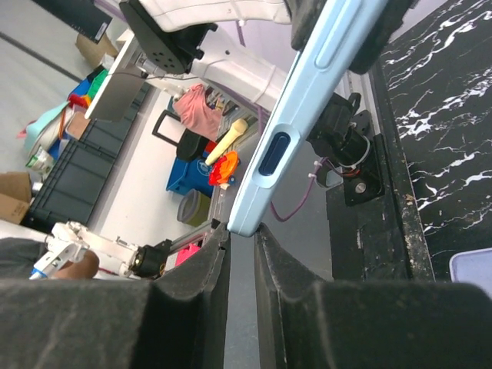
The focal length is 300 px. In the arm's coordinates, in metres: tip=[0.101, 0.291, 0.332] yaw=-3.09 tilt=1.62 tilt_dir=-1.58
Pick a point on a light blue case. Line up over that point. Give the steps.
Light blue case: at (346, 22)
Spot straight below the gripper: (489, 356)
Error right in the image: about 0.090 m, after correcting for the viewing angle (in raw pixels, the point is left of the landing spot)
Error up in the image: about -0.016 m, after correcting for the viewing angle (in raw pixels, the point is above the landing spot)
Image right, in the arm's axes = (cos(yaw), sin(yaw)) = (cos(-3.09), sin(-3.09)) = (-0.999, -0.052)
Image up, in the arm's axes = (-sin(yaw), cos(yaw)) = (0.052, -0.999)
Move = error right * image right + error up * image up = 0.090 * (-0.999, -0.052) + (-0.016) * (0.052, -0.999) = (-0.091, 0.011) m
Target = tip + move = (0.101, 0.291) + (-0.091, 0.011) = (0.010, 0.302) m
Distance to move = sqrt((-0.091)^2 + 0.011^2) = 0.092 m
Lined up before the move (within 0.02 m)? 0.092 >= 0.02, so no
